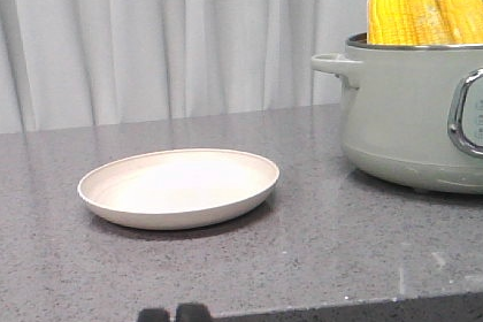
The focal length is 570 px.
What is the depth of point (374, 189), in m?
0.56
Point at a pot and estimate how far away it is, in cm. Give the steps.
Location: (452, 119)
Opposite edges: (429, 189), (433, 46)
Apparent size = sqrt((433 - 429)**2 + (189 - 46)**2) = 143 px
Actual size ~ 12.2 cm
Distance from the camera = focal length * actual size / apparent size = 570 * 12.2 / 143 = 48.6 cm
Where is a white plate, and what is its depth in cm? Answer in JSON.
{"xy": [184, 188], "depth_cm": 59.3}
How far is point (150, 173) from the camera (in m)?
0.62
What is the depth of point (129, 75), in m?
0.94
